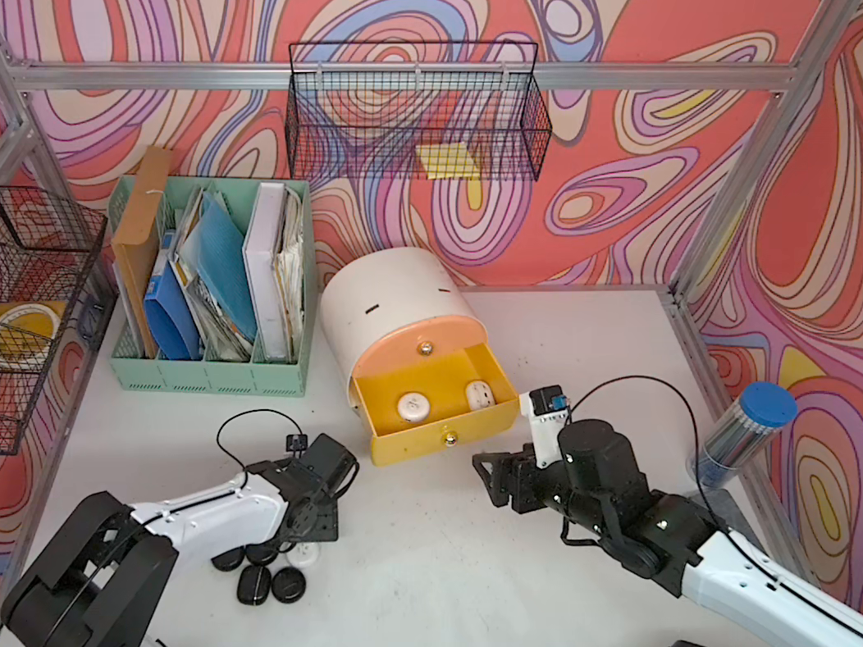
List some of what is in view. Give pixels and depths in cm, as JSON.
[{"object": "white three-drawer cabinet", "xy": [366, 295], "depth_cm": 92.6}, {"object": "blue-capped clear tube", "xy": [760, 410], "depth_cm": 81.1}, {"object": "green file organizer", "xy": [294, 378], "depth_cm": 101.7}]
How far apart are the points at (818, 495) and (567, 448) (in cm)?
56.8
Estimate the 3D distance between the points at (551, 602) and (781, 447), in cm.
47.2
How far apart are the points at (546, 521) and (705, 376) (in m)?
0.612
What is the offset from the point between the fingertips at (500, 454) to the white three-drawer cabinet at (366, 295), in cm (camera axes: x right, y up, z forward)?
-18.1, 22.4, 11.7
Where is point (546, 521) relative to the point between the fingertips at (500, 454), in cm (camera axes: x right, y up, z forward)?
3.1, -6.0, -10.3
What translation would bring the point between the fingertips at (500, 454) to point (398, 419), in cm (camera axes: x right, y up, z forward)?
-13.3, 3.5, 10.4
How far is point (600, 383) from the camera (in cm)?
69.6
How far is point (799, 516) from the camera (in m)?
0.943
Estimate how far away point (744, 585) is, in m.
0.508
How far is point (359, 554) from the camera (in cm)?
88.8
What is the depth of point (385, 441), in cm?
81.2
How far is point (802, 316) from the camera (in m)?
0.921
